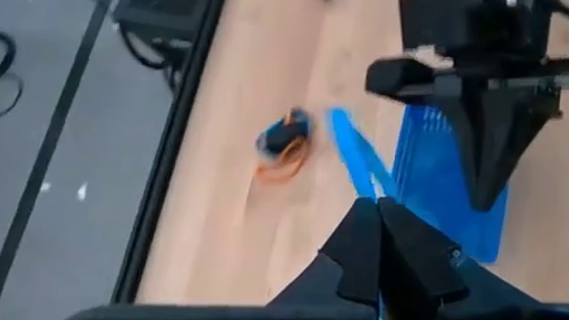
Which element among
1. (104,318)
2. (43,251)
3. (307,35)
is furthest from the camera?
(43,251)

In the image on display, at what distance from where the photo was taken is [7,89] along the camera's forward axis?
1.979 meters

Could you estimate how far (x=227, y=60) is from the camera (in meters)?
0.591

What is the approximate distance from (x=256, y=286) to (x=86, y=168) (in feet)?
4.769

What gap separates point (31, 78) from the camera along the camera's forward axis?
1.956m

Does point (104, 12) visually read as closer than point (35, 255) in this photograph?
No

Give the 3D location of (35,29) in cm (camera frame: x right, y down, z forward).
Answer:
(-111.8, -59.5, 203.4)

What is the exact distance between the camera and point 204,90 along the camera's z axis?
0.590 meters

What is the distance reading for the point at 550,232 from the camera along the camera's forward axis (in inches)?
16.24

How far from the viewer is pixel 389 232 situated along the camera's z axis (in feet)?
0.271

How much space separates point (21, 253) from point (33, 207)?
6.85 inches

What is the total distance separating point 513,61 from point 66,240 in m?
1.767

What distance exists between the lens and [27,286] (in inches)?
66.31

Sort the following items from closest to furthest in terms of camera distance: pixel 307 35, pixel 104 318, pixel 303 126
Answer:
pixel 104 318, pixel 303 126, pixel 307 35

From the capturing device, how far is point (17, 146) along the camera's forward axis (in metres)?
1.878

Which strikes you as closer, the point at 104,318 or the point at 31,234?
the point at 104,318

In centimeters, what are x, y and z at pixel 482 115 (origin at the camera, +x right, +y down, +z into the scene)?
(12.5, -2.8, 25.1)

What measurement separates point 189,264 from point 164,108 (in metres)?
1.270

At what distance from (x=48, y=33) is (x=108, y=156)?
72.5cm

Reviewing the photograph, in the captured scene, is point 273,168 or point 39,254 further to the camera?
point 39,254

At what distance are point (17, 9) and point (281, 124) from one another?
211.3 cm

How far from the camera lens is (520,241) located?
0.420 meters

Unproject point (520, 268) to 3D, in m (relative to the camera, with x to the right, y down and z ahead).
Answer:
(0.246, 0.114, 0.413)
